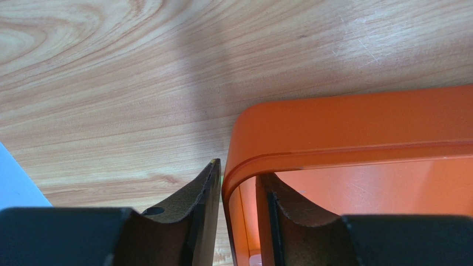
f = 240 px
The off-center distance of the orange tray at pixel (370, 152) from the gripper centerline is 5.4 centimetres to the right.
